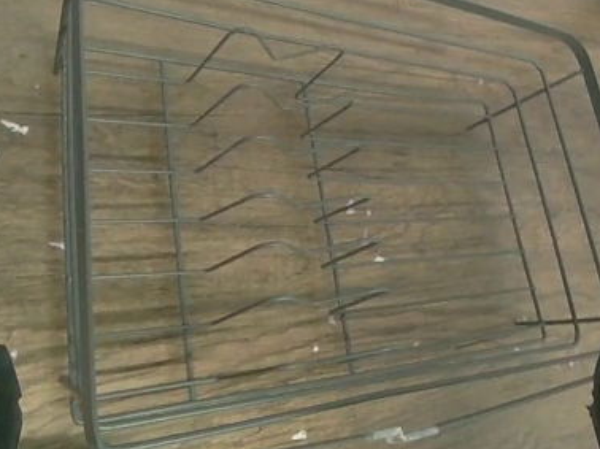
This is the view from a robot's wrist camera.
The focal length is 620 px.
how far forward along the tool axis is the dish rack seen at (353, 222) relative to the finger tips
12.6 inches ahead.
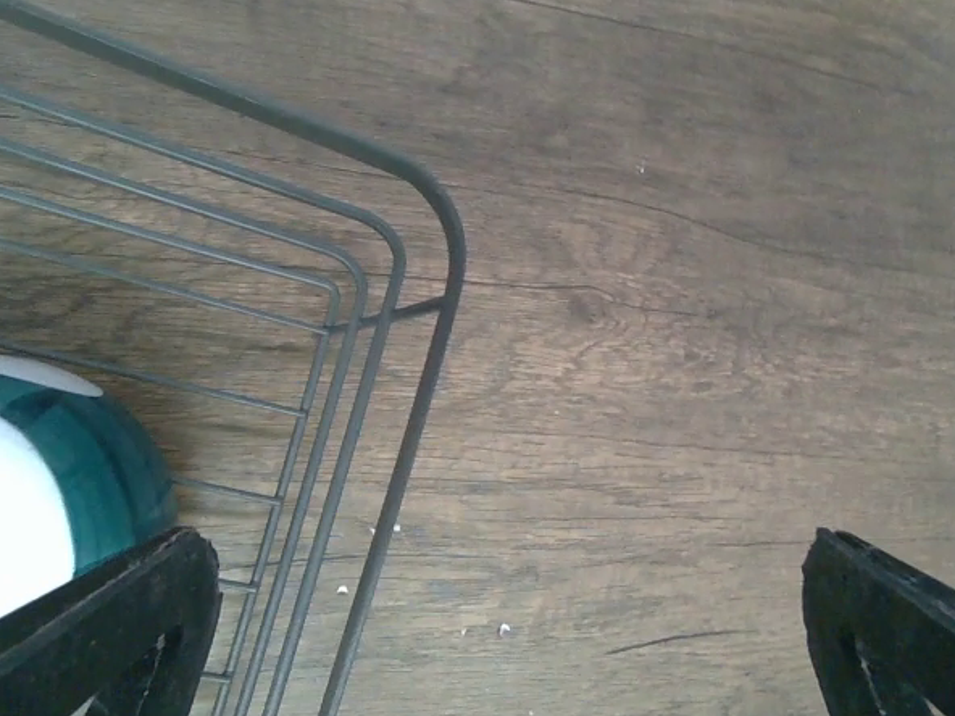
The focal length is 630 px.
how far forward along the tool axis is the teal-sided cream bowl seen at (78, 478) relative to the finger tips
2.2 inches ahead.
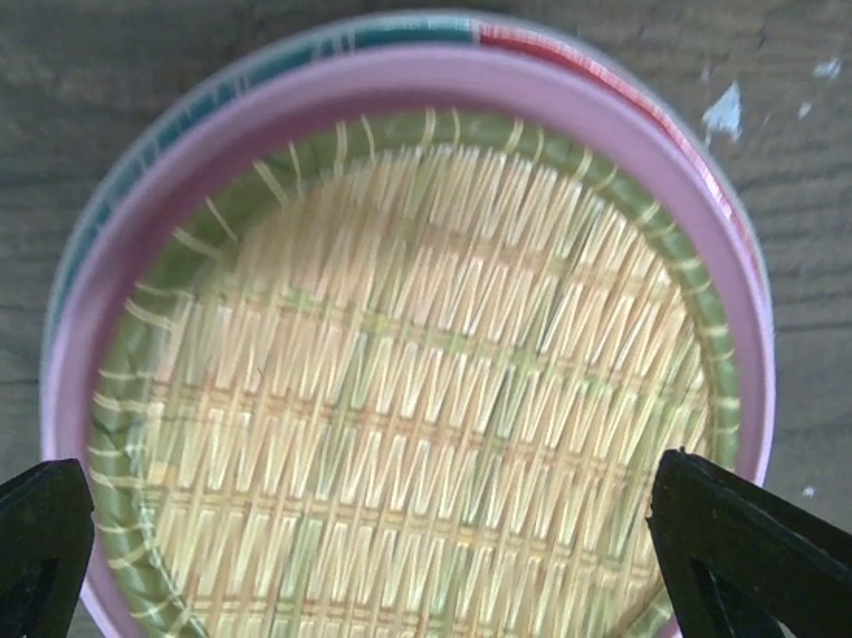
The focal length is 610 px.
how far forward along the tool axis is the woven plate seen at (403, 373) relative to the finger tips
2.8 inches ahead.
